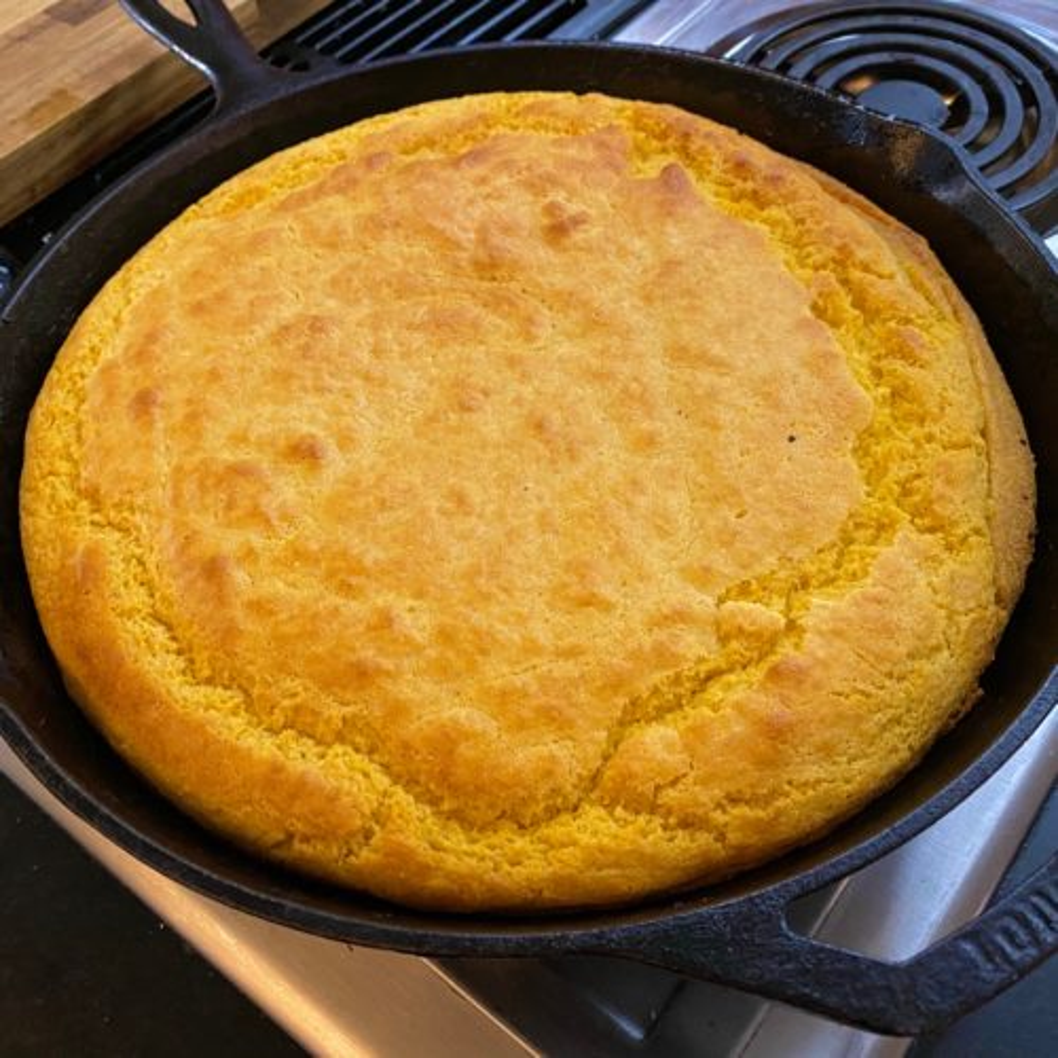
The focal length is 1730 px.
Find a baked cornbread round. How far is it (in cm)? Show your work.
Position in the image: (530, 500)
Endpoints: (22, 517), (1029, 491)
Span in pixels = √((1029 - 22)² + (517 - 491)²) = 1007 px
Actual span ≈ 27.5 cm
Depth = focal length · actual span / span in pixels = 1730 · 27.5 / 1007 = 47.2 cm
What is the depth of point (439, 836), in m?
0.431
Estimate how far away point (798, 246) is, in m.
0.527
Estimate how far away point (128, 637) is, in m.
0.464
